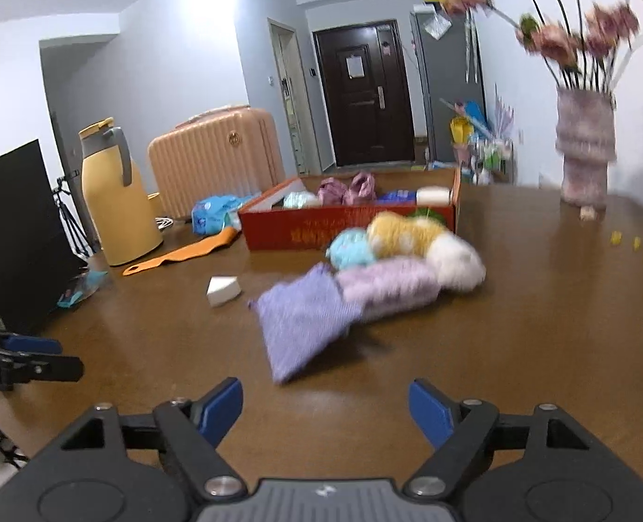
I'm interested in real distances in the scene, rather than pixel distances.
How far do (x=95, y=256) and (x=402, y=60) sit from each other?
15.029 feet

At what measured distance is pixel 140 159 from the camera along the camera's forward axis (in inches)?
128.48

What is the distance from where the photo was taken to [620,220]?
18.19 inches

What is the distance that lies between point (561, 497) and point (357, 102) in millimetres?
5054

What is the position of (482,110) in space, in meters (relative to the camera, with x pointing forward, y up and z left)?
(2.635, 1.368, -1.392)

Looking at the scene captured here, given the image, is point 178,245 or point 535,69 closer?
point 178,245

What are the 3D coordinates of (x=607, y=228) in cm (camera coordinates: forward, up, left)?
(43.9, 7.3, -47.9)

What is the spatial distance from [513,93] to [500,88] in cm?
34.8

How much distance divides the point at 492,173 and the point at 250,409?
215.7 centimetres

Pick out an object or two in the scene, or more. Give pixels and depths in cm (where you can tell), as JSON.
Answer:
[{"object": "orange cardboard box", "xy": [279, 231], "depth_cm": 52.2}, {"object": "yellow plush", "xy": [401, 232], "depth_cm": 37.0}, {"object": "white plush", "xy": [459, 257], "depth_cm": 33.4}, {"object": "black bag", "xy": [4, 227]}, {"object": "purple knit pouch", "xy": [303, 323], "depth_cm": 29.5}, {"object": "white wedge sponge", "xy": [222, 290], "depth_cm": 42.1}]

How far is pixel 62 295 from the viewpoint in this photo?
21.21 inches

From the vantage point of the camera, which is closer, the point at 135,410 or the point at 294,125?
the point at 135,410

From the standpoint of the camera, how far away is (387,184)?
64.8cm

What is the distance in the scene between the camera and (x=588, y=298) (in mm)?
298

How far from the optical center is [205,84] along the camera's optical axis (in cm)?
272.8

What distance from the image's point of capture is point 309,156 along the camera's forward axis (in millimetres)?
4167

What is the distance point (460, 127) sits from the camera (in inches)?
97.44

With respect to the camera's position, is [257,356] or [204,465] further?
[257,356]
